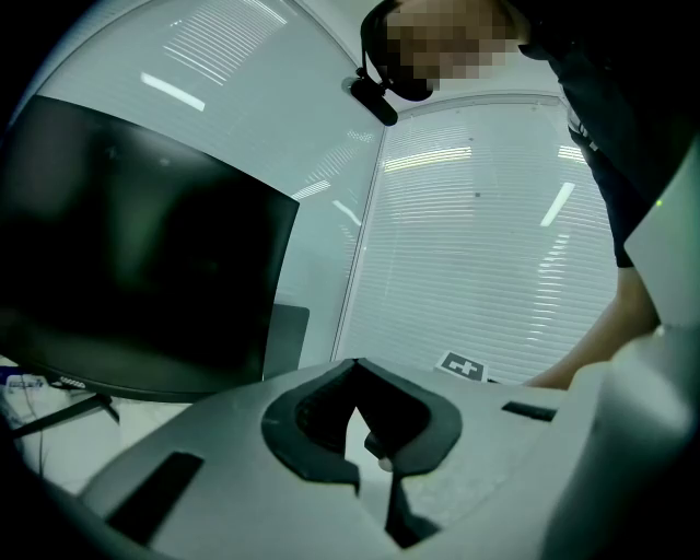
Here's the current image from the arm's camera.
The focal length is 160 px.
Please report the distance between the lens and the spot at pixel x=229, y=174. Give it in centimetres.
19.2
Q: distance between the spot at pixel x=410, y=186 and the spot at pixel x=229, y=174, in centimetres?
72.5
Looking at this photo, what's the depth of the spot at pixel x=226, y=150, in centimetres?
29.4
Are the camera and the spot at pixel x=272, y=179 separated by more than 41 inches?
no
